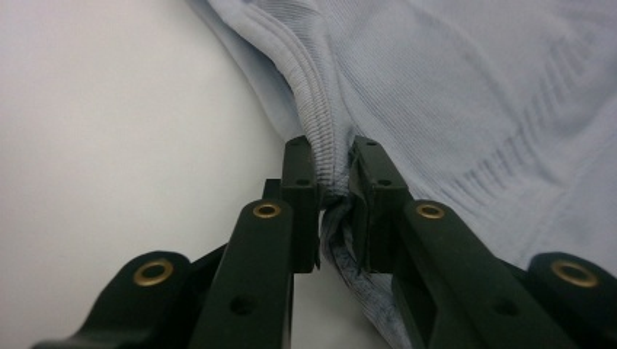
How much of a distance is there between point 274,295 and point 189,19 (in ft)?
0.613

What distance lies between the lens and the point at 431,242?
6.4cm

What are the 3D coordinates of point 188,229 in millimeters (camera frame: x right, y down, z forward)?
(-49, 22, 128)

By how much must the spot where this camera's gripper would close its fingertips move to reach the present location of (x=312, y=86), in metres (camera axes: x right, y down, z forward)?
(-0.003, -0.028, 0.009)

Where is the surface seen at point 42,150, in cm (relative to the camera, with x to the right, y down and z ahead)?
(-12.5, -1.1, 14.7)

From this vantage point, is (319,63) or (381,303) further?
(319,63)

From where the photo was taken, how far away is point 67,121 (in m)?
0.154

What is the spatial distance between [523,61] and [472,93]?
0.042 meters

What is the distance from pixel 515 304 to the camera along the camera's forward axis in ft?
0.159

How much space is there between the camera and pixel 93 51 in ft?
0.578

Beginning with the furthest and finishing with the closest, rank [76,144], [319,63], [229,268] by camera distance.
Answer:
[76,144] → [319,63] → [229,268]

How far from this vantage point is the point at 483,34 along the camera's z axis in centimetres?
17.2

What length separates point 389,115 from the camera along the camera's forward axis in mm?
140

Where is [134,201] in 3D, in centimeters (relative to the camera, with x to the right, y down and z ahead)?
(-7.4, 1.1, 13.4)

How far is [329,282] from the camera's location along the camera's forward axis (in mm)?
118

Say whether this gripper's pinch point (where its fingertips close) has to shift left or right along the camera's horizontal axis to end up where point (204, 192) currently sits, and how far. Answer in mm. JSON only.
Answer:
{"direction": "left", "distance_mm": 49}

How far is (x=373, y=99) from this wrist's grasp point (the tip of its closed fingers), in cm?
5.1

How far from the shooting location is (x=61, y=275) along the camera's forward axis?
12.1 cm

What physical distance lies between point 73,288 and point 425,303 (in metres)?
0.125

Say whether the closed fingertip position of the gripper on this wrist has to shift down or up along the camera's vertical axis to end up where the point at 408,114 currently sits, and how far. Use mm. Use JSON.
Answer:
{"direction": "up", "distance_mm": 23}

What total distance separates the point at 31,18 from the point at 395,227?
0.245 metres

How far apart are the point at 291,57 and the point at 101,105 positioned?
10.5 centimetres

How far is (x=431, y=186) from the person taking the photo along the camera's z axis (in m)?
0.131

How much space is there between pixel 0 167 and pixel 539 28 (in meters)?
0.287

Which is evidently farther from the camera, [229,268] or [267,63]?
[267,63]

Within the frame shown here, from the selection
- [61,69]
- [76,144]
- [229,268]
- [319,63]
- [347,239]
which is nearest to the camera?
[229,268]

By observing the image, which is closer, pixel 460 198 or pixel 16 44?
pixel 460 198
